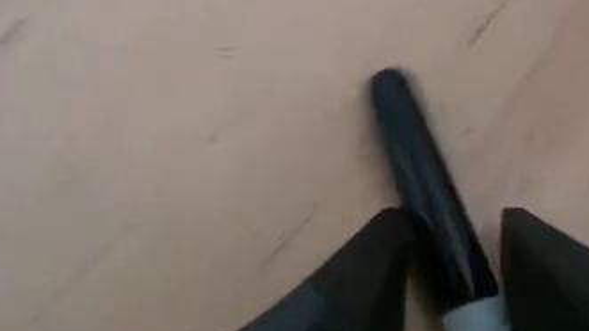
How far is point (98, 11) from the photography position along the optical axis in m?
0.122

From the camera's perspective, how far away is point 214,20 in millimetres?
121

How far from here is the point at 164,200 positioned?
0.109 meters

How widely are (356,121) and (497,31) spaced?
0.038 m

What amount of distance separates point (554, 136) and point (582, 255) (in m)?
0.039

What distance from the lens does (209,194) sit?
0.109m

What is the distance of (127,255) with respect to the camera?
10.6 cm

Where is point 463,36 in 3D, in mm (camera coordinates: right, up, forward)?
(36, 27, 118)

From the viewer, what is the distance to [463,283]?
94 millimetres

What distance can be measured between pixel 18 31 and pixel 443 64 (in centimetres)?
8.3

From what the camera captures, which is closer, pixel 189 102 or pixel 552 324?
pixel 552 324

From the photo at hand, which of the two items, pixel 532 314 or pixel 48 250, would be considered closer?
pixel 532 314

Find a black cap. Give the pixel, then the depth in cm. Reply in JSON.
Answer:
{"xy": [426, 191], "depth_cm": 9.9}

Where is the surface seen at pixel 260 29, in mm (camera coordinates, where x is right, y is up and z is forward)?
(-6, 28, 120)

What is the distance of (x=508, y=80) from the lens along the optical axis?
0.114 metres

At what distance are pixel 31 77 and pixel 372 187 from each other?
0.067m

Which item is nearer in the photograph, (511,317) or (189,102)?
(511,317)

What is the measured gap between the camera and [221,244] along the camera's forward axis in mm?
106
